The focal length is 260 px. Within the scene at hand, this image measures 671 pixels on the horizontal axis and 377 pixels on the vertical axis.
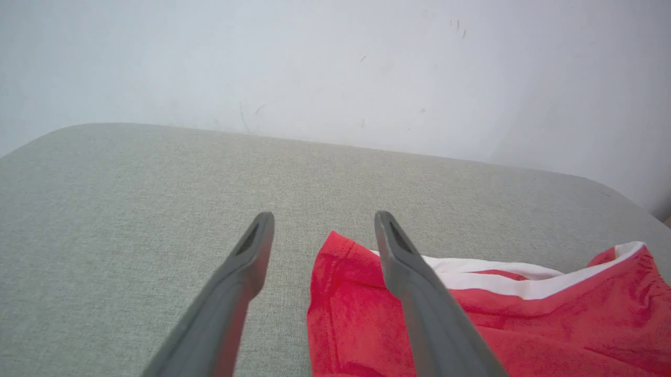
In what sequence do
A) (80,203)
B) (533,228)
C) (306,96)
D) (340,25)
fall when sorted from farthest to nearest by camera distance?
(306,96) > (340,25) > (533,228) > (80,203)

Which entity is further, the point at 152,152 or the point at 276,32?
the point at 276,32

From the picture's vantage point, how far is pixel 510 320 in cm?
19.9

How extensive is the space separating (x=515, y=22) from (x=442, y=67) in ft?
0.481

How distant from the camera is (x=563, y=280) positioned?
8.44 inches

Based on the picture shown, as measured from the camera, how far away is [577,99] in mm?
556

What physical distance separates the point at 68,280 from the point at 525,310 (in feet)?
1.153

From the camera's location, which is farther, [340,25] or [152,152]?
[340,25]

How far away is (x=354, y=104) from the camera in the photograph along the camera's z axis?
0.555m

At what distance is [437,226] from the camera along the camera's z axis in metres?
0.287

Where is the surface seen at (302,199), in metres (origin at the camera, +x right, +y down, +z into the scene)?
(-0.035, 0.018, 0.292)

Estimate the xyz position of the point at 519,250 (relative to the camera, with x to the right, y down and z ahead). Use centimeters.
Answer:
(20.2, 7.2, 27.6)

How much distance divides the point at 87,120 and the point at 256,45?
427 mm

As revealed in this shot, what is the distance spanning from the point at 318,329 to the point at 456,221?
0.203 m

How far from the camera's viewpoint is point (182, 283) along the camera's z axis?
0.649 ft

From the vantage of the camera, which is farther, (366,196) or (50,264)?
(366,196)

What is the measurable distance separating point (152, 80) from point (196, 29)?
0.147 meters

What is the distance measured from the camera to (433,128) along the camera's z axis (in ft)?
1.942

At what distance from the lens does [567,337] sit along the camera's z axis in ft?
0.615

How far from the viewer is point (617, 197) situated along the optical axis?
1.530 feet

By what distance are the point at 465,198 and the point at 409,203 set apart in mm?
89

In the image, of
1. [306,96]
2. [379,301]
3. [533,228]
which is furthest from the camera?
[306,96]

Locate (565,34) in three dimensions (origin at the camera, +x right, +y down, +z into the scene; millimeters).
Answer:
(450, -291, 474)
